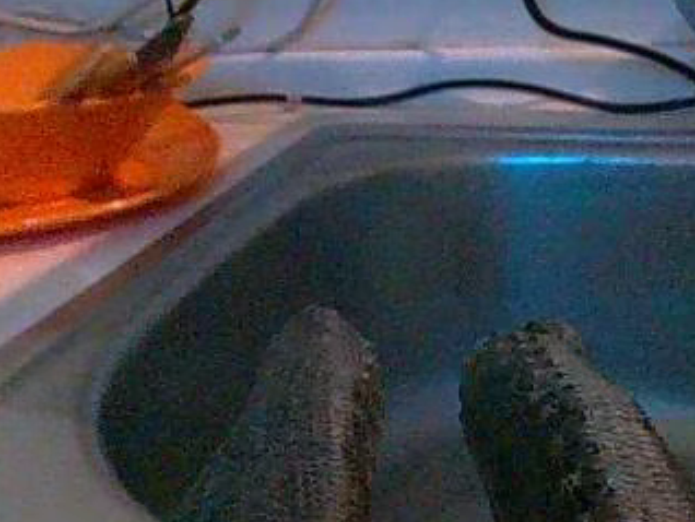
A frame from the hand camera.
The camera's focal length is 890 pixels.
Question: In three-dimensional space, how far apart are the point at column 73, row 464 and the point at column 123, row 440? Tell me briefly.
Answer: Just about 4.4 centimetres.

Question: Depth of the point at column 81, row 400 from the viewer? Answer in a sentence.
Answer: The depth is 28.0 centimetres.

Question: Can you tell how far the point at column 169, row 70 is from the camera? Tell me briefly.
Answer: Depth: 42.3 centimetres.

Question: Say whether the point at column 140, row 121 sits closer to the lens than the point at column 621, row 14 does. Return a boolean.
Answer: True

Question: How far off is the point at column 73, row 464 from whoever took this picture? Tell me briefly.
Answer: Approximately 24.5 centimetres.

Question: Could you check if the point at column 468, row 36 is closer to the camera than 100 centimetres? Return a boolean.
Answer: True

